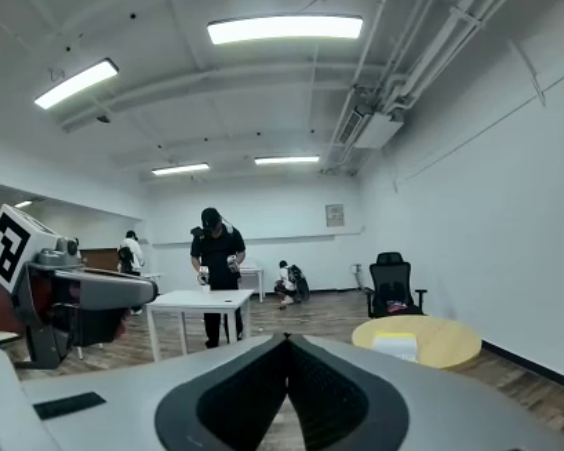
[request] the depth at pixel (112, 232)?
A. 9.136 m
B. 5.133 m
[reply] B. 5.133 m
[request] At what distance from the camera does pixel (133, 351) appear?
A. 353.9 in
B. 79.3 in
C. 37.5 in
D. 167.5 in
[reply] B. 79.3 in
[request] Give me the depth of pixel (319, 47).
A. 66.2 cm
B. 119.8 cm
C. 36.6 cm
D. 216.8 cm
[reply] D. 216.8 cm
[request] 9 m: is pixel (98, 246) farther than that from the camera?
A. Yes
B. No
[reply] B. No
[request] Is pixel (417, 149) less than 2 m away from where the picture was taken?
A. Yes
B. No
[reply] B. No
